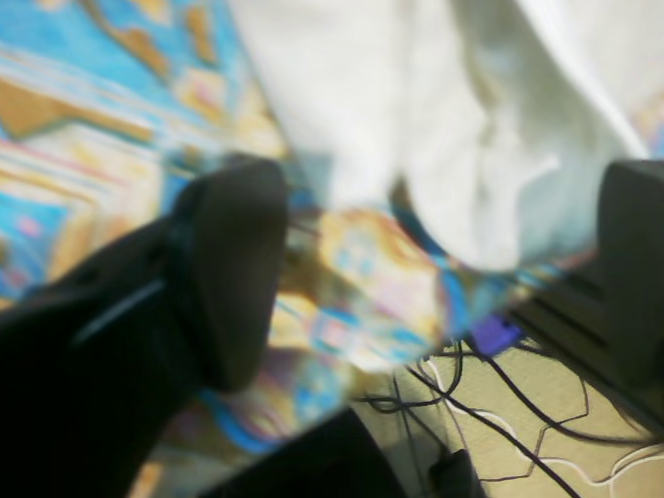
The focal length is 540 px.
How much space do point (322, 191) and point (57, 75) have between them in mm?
68

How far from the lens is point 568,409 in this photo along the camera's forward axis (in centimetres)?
110.8

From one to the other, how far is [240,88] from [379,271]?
67 mm

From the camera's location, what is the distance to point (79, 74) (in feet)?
0.485

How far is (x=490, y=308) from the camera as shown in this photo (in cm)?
18.2

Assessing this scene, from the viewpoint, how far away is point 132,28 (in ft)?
0.483

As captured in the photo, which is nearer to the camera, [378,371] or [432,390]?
[378,371]

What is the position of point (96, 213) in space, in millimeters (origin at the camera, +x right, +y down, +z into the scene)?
(-58, -9, 156)

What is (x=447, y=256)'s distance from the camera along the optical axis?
0.570 feet

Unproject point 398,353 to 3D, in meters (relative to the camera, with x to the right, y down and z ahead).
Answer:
(0.023, 0.035, 0.181)

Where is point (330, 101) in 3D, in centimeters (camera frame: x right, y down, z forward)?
(0.0, -4.0, 14.9)

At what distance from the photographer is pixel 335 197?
16.1 cm

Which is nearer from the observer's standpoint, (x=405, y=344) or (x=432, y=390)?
(x=405, y=344)

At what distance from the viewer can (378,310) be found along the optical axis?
0.176 metres

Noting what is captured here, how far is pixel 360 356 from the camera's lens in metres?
0.179

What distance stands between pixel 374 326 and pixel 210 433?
57mm

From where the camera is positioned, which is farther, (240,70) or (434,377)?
(434,377)

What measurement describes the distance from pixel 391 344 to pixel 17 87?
12.0cm

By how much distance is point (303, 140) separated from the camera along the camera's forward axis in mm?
154

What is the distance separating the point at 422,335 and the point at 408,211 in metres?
0.043
